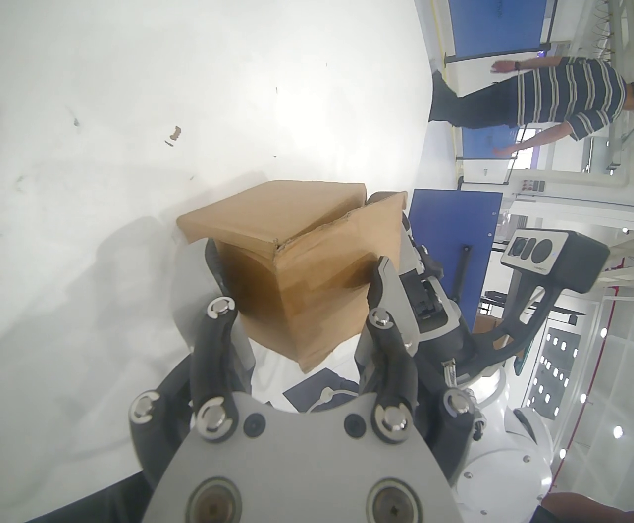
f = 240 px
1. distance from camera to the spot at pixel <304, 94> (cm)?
20.5 cm
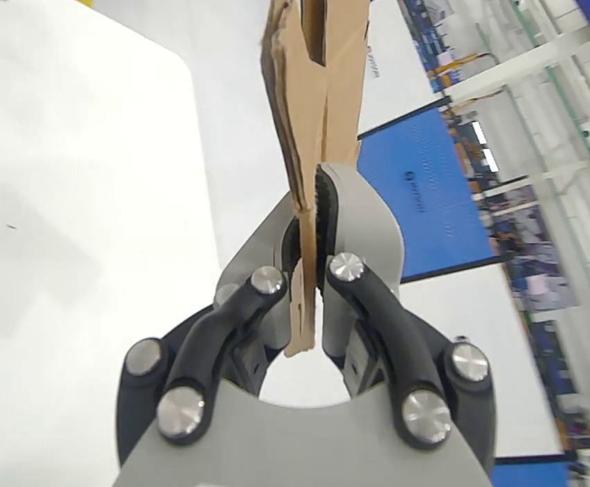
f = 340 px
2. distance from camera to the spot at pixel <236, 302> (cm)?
8.6 cm
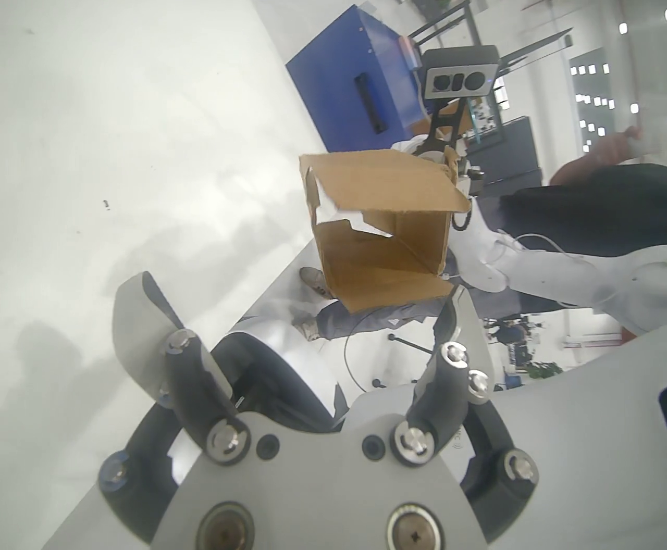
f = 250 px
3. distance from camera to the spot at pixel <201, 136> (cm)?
37.5 cm
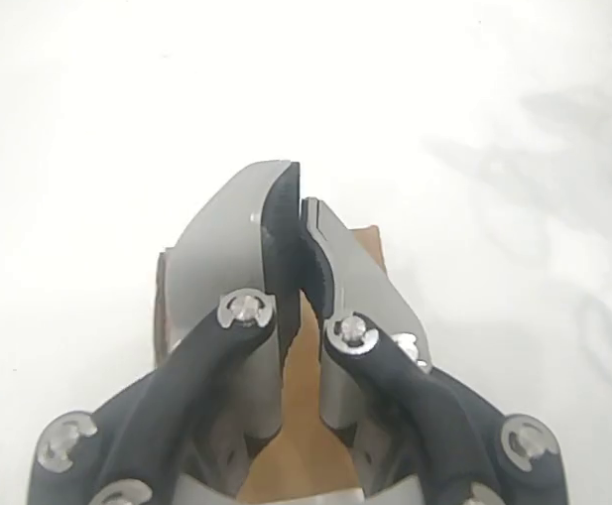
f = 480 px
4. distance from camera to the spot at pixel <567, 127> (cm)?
31.9 cm
